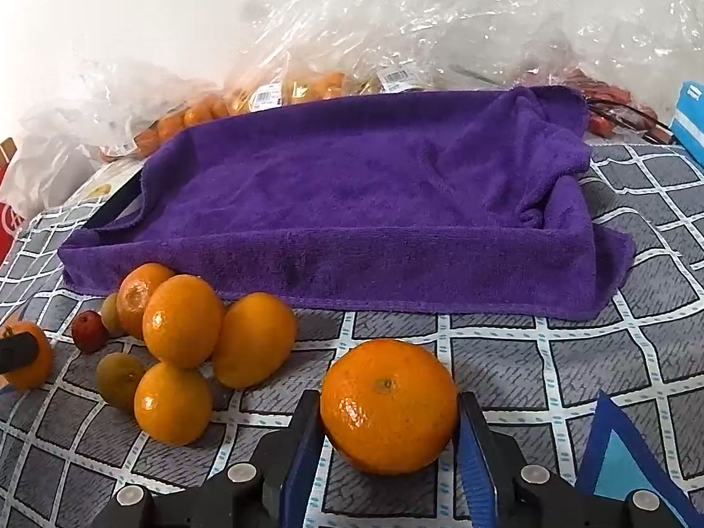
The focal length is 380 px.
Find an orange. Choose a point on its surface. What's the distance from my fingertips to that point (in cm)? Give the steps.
Where the fingertips would meet: pixel (391, 409), depth ≈ 12.9 cm
Orange: pixel (389, 398), depth ≈ 9.8 cm
Forward = object depth - fingertip depth = 9.8 - 12.9 = -3.1 cm
Right of the fingertips ≈ -0.1 cm
Down from the fingertips ≈ -1.2 cm
Distance = sqrt(forward^2 + right^2 + down^2) = sqrt((-3.1)^2 + (-0.1)^2 + (-1.2)^2) = 3.3 cm
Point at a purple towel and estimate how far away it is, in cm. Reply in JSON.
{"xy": [434, 202], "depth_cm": 21.7}
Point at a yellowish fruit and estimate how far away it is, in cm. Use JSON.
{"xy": [118, 373], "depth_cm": 13.9}
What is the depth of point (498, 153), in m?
0.247
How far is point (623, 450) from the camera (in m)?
0.108
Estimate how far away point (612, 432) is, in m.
0.113
